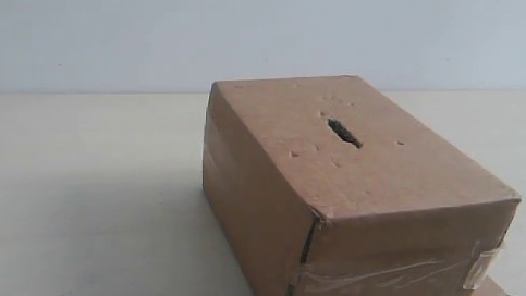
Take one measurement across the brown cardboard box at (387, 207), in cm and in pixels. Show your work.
True span ≈ 20.9 cm
Opposite edges: (216, 214), (518, 202)
Span in pixels = √((518 − 216)² + (214 − 202)²) = 302 px
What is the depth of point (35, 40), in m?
0.616
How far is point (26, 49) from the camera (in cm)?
62.0
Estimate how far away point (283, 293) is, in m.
0.320
